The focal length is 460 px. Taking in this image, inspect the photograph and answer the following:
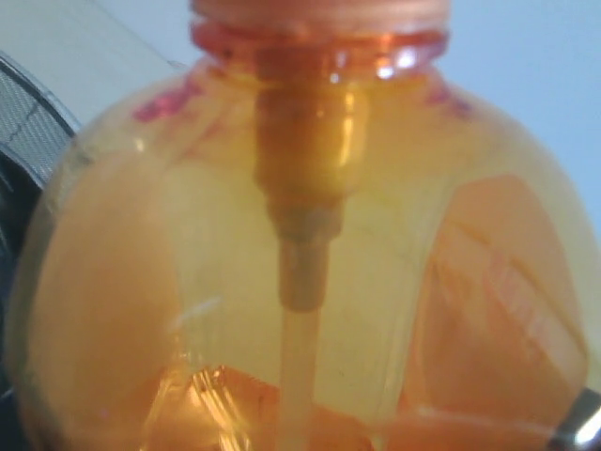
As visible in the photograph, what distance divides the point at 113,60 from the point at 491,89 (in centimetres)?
35.7

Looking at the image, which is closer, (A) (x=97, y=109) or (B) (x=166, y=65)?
(A) (x=97, y=109)

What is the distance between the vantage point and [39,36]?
380mm

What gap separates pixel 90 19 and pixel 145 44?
5.5 centimetres

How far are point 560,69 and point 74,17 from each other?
453mm

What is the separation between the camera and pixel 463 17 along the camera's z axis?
42.1 cm

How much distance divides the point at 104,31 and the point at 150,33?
0.04m

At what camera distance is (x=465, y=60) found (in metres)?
0.44

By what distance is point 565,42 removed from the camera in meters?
0.42

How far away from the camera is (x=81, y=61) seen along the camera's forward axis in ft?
1.30

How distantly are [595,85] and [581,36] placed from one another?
4.9cm

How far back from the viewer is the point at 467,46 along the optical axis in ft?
1.42

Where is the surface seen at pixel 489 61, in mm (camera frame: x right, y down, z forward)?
(177, -135, 435)

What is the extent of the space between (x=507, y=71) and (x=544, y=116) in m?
0.06

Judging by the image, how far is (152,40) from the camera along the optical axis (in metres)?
0.48

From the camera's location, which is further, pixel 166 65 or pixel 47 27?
pixel 166 65

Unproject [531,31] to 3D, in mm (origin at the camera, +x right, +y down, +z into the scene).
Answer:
(206, -156, 417)

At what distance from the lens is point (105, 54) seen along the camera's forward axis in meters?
0.43

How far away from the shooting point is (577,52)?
16.45 inches

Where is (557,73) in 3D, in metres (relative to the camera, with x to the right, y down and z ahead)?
(0.237, -0.122, 0.430)
